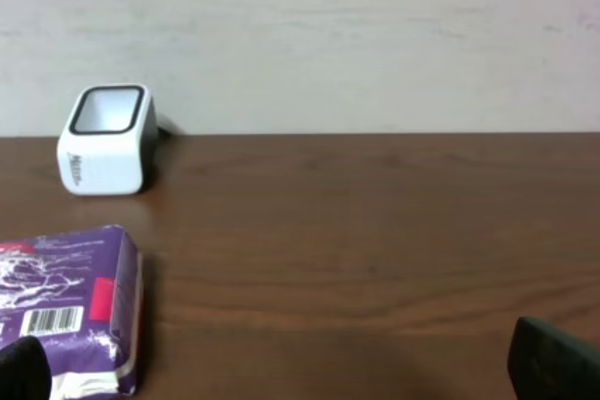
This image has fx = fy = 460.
**Question:** Work out how far left or right the purple pack is from the claw. Measure in cm.
**Answer:** left by 13.6 cm

**Question:** How far away along the pointing direction is the purple pack from the gripper fingertips in cm?
**Answer:** 16.0 cm

